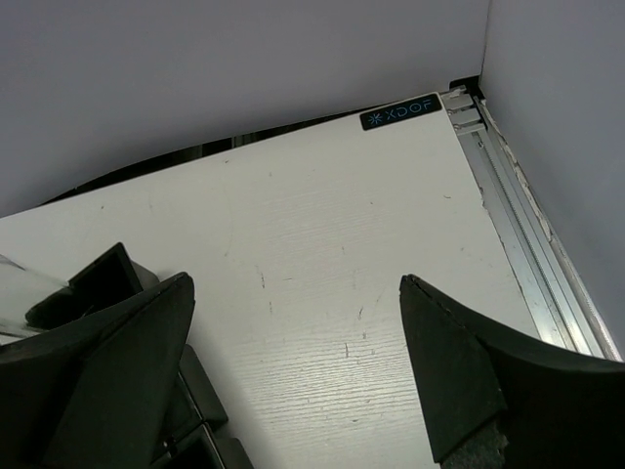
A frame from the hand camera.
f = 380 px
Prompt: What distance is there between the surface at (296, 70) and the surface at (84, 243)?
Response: 0.407 meters

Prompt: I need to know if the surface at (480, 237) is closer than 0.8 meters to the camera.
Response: yes

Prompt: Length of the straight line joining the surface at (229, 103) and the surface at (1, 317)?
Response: 0.378 meters

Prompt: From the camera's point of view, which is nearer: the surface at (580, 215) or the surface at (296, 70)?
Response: the surface at (580, 215)

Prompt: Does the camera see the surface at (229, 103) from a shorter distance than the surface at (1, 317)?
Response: no

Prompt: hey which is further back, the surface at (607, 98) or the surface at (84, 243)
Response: the surface at (84, 243)

